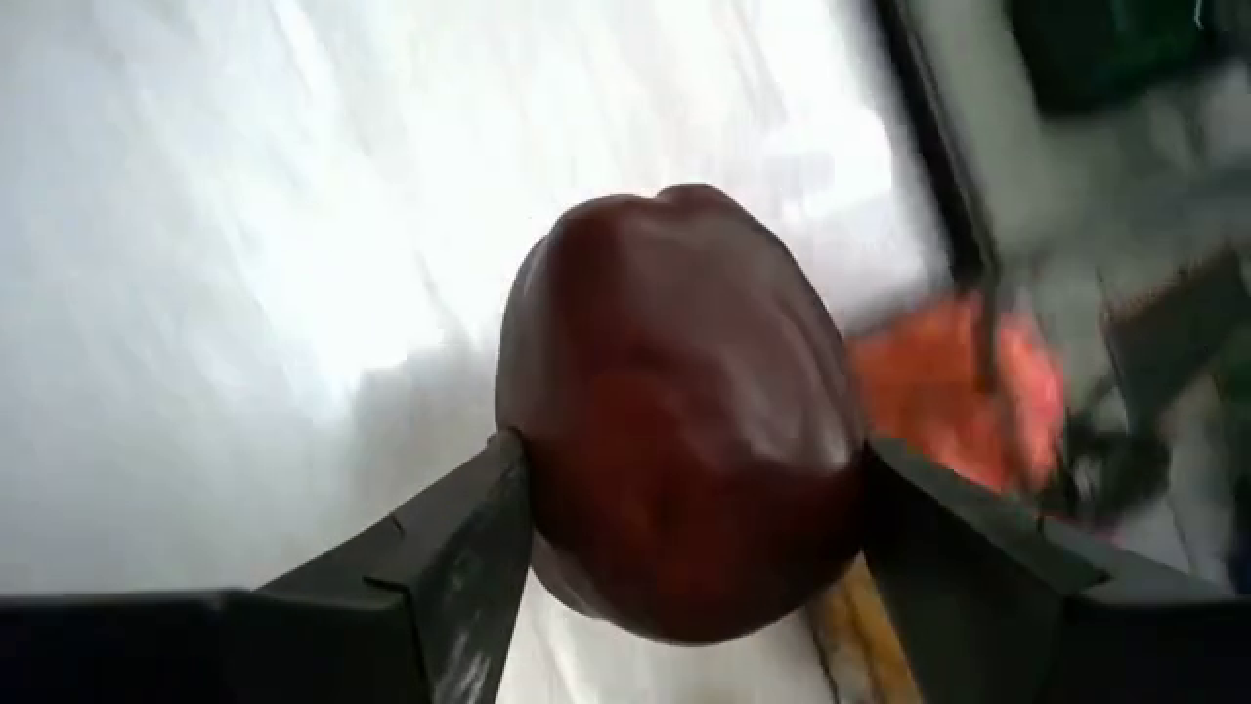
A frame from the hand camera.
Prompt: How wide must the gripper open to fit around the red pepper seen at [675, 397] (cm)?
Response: 5.0 centimetres.

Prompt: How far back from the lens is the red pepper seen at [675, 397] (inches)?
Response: 3.4 inches.

